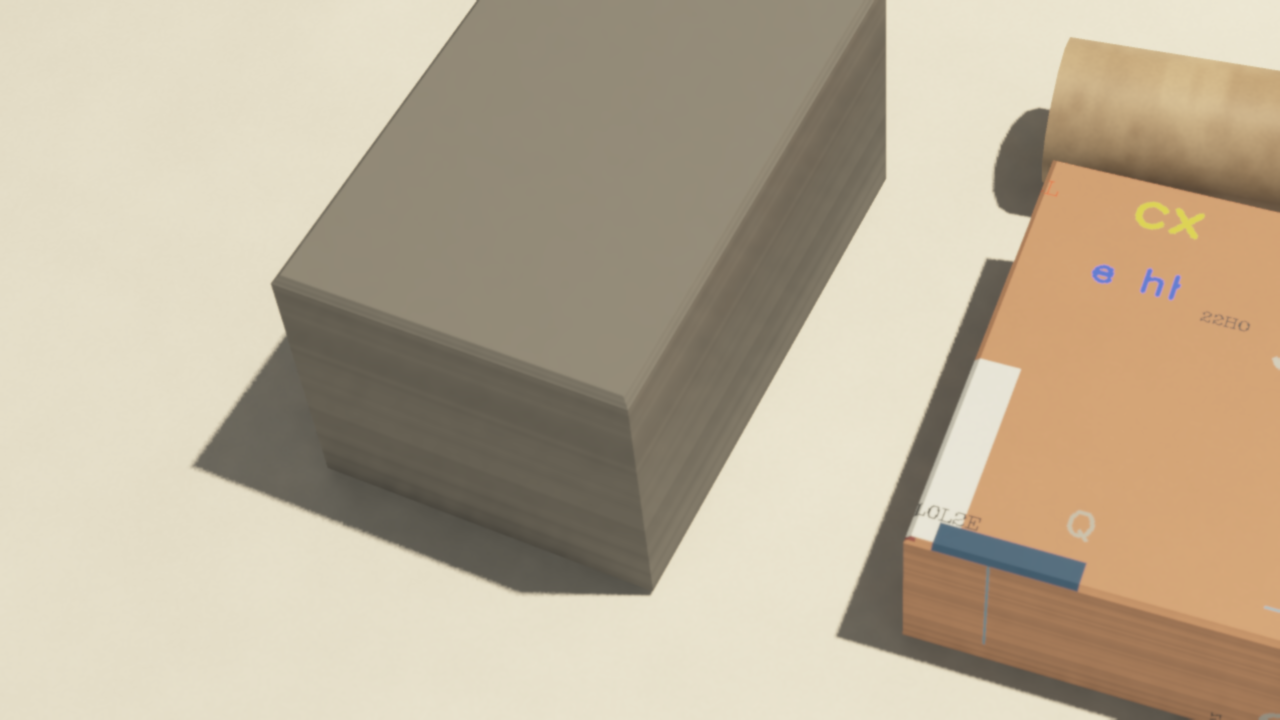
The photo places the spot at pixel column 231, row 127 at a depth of 446 mm.
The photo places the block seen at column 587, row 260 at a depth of 356 mm.
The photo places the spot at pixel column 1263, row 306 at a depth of 369 mm.
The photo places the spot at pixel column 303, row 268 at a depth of 359 mm.
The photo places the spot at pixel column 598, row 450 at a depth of 352 mm.
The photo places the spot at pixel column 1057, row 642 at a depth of 355 mm.
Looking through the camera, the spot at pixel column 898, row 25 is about 448 mm away.
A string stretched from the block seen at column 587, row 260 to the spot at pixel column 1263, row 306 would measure 102 mm.
